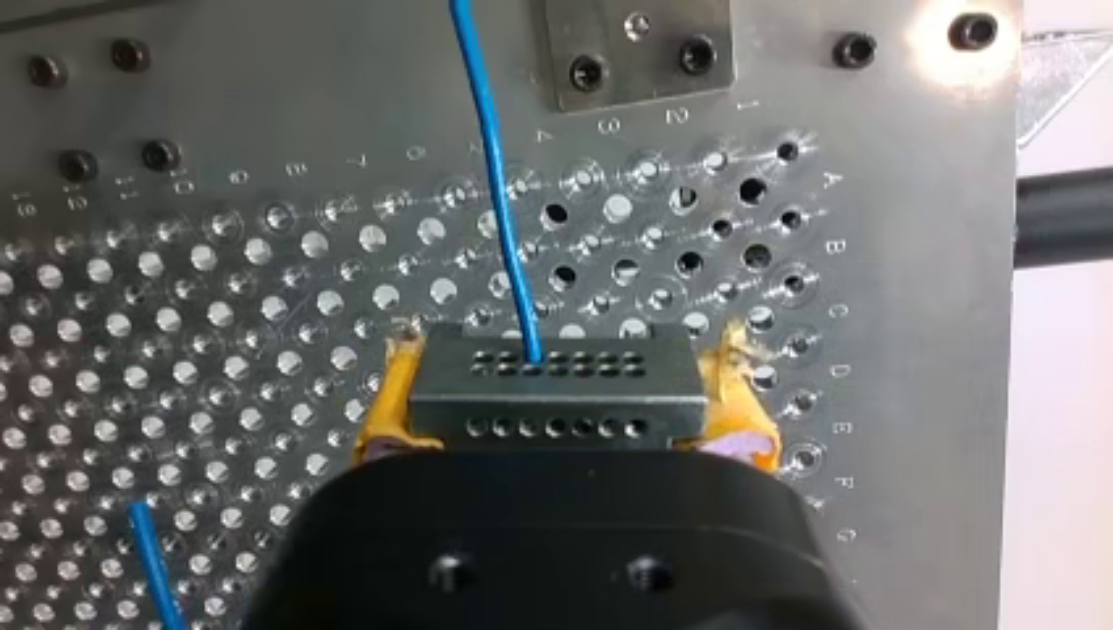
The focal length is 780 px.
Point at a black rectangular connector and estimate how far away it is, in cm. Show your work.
Position in the image: (552, 410)
Edges: (413, 385), (702, 385)
Span in pixels = 702 - 413 = 289 px
Physical span ≈ 4.2 cm
Distance from the camera = focal length * physical span / span in pixels = 780 * 4.2 / 289 = 11.3 cm
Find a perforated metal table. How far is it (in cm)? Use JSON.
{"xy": [198, 326], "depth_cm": 27.7}
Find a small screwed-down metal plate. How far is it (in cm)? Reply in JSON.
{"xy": [636, 53], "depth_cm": 22.2}
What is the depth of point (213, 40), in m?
0.243
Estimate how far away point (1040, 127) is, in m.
0.232
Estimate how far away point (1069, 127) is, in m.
0.243
